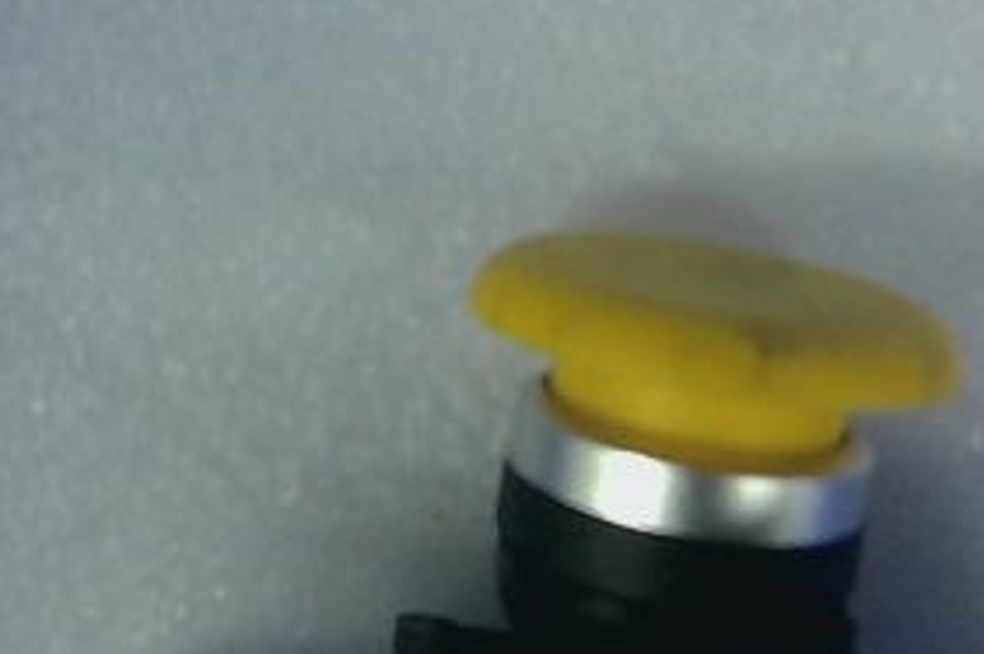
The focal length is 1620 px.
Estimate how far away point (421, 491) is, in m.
0.151
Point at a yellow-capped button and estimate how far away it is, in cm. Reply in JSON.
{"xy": [719, 358], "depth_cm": 12.1}
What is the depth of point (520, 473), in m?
0.131
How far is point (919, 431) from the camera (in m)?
0.149
